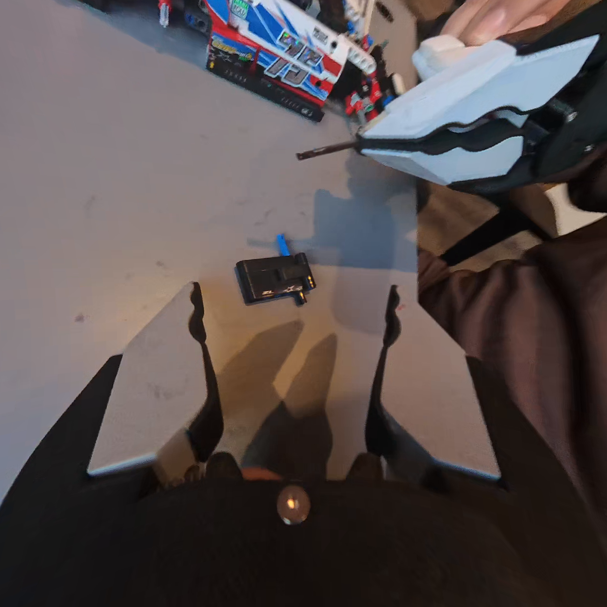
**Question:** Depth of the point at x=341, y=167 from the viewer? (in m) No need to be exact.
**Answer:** 0.25 meters.

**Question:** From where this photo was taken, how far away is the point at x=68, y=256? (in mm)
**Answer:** 124 millimeters, roughly.

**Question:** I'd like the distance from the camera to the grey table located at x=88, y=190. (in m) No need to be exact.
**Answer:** It's about 0.14 meters away.

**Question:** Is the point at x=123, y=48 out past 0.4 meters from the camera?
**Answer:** no

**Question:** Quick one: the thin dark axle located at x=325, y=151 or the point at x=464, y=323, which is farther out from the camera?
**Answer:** It's the point at x=464, y=323.

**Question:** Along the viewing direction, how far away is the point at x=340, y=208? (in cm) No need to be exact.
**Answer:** I'd say 23 centimeters.

